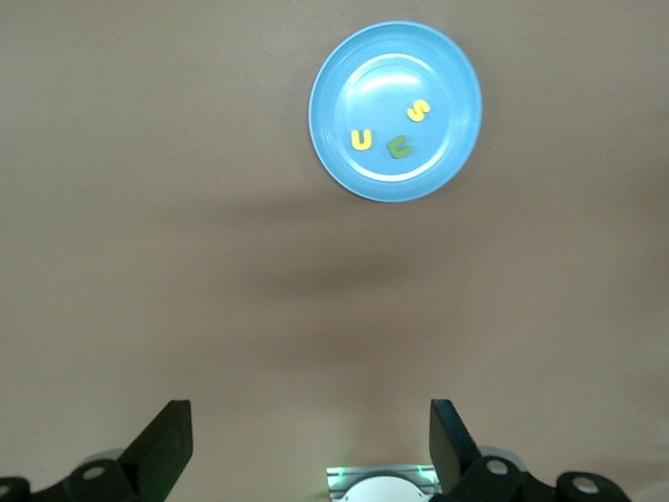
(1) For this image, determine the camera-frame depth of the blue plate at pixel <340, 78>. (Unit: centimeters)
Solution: 46.3 cm
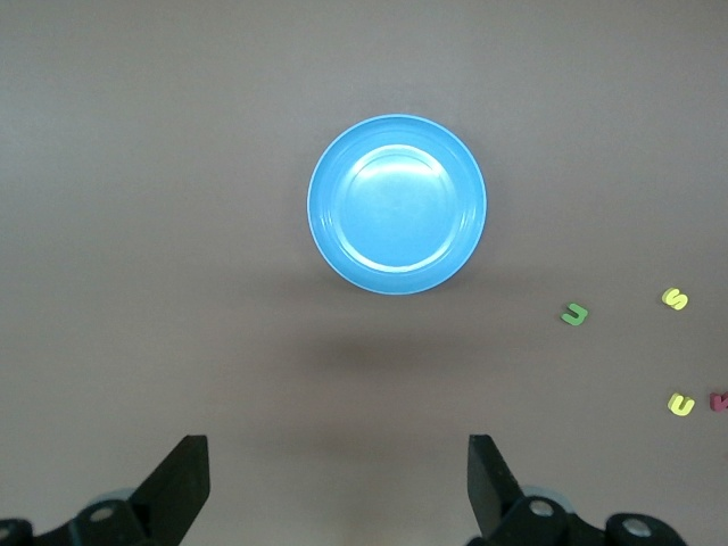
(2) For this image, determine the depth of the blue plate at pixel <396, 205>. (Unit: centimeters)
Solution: 50.4 cm
